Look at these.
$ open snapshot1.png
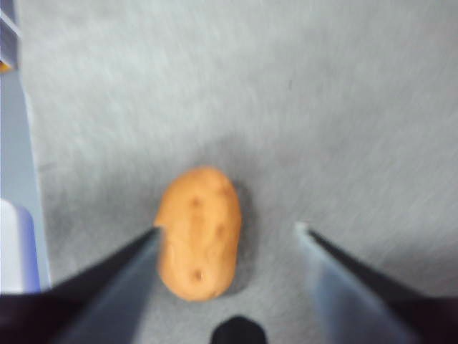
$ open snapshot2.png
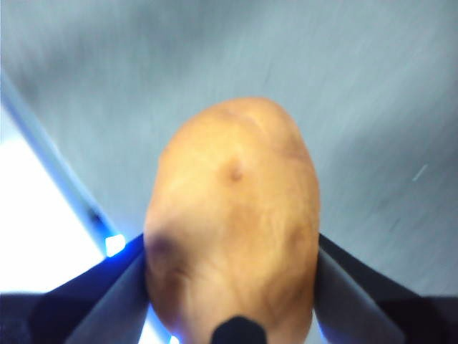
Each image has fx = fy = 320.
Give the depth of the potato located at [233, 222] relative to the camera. approximately 3.4 inches
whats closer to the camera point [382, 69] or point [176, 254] point [176, 254]
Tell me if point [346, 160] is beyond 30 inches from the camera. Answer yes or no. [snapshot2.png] no
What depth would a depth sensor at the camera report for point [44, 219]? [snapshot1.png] approximately 11.2 inches
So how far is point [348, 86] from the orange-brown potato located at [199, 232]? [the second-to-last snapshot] approximately 7.3 inches
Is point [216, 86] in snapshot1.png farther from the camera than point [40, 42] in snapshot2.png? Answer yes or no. no
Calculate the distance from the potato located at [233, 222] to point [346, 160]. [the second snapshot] approximately 11.5 inches
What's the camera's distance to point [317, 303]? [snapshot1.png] approximately 4.2 inches
